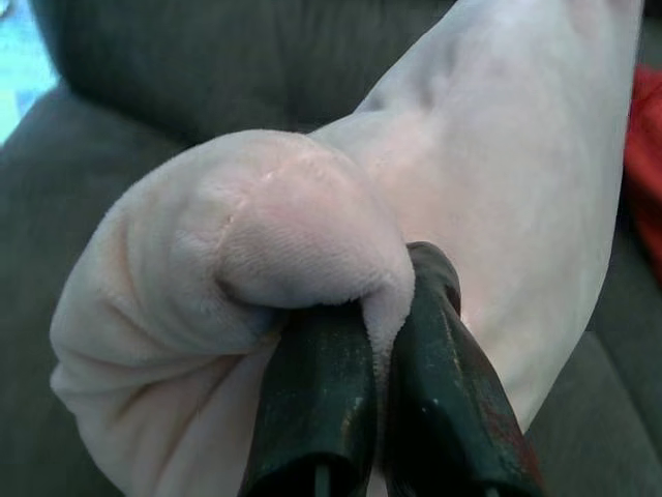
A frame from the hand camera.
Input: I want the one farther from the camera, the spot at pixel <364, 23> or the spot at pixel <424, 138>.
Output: spot at pixel <364, 23>
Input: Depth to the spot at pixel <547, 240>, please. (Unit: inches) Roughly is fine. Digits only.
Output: 5
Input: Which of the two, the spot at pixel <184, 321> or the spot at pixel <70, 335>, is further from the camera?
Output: spot at pixel <70, 335>
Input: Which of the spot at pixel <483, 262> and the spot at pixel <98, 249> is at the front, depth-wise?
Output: spot at pixel <98, 249>
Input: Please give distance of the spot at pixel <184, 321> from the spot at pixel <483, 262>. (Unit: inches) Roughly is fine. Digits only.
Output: 3
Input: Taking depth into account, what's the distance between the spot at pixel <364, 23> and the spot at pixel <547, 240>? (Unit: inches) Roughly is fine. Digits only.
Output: 20
